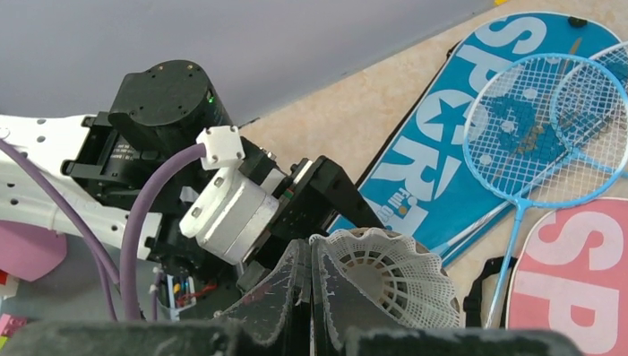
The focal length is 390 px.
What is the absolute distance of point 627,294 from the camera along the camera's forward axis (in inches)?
15.73

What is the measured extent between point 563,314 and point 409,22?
1.855 ft

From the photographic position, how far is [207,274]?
557 mm

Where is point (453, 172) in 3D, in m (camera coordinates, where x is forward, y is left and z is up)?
(0.543, -0.197, 0.007)

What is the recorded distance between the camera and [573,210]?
1.519ft

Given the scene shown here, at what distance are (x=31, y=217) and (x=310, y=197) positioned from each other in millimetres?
343

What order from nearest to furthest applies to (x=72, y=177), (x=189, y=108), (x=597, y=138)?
(x=189, y=108) < (x=72, y=177) < (x=597, y=138)

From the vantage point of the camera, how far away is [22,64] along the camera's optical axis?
596mm

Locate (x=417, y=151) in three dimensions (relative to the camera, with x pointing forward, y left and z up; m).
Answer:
(0.578, -0.155, 0.040)

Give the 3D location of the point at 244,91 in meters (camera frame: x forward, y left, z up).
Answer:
(0.760, 0.135, 0.168)

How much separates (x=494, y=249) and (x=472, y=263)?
0.032m

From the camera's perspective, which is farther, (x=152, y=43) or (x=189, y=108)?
(x=152, y=43)

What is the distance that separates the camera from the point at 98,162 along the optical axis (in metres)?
0.320

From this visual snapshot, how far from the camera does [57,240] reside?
0.698 metres

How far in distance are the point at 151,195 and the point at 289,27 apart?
568 mm

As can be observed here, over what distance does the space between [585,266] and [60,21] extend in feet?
2.487

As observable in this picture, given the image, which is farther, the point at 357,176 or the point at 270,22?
the point at 270,22

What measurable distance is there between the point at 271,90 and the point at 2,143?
51.7cm

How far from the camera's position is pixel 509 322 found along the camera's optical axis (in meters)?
0.425

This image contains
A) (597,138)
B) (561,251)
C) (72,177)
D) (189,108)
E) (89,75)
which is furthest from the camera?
(89,75)

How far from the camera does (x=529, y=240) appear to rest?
18.18 inches

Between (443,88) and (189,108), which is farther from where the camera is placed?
(443,88)

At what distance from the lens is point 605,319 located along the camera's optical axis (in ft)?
1.295
